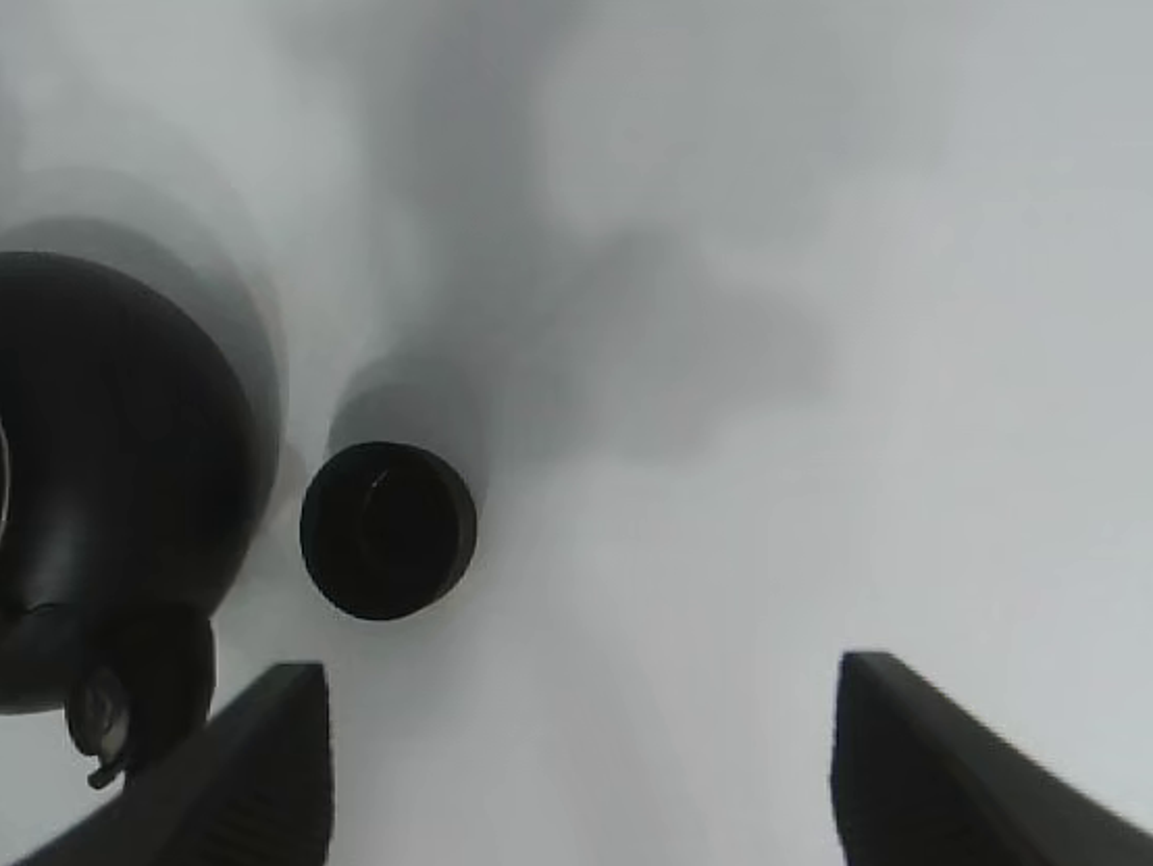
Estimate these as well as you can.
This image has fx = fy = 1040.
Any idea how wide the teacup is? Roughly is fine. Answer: 2 inches
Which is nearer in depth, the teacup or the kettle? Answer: The kettle
